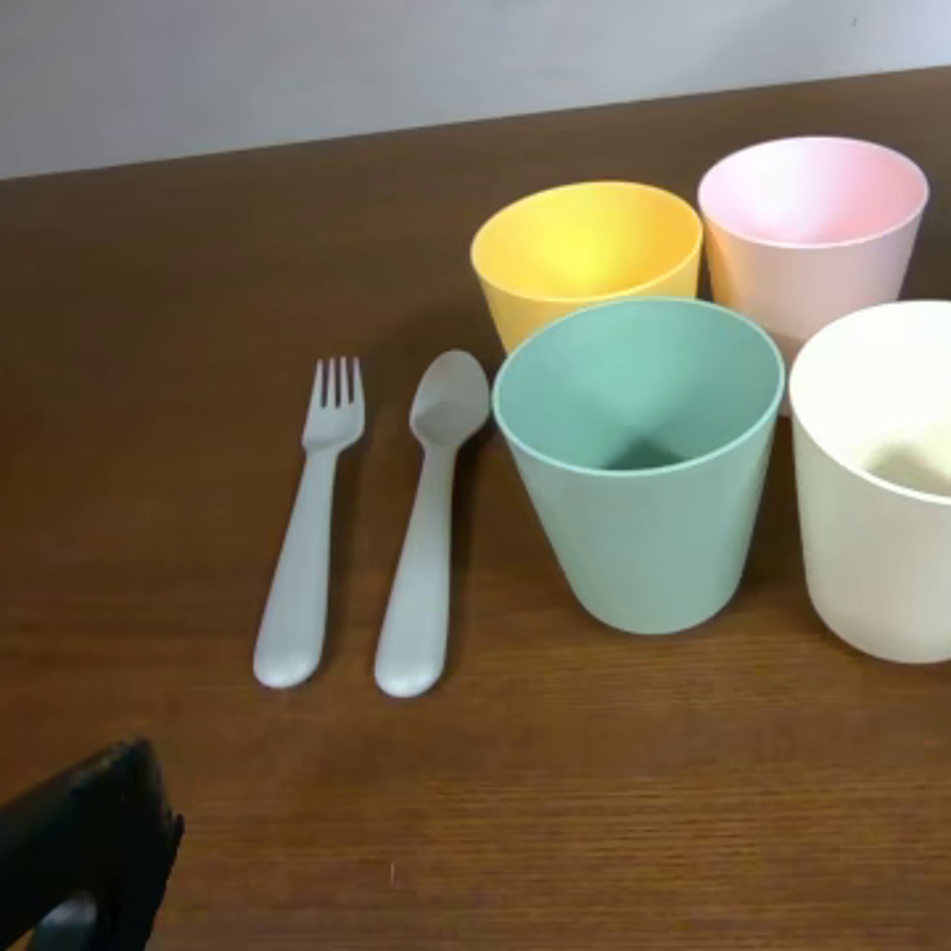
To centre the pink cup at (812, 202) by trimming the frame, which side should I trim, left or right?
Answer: left
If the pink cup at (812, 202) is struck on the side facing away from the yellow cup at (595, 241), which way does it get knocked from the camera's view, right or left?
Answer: left
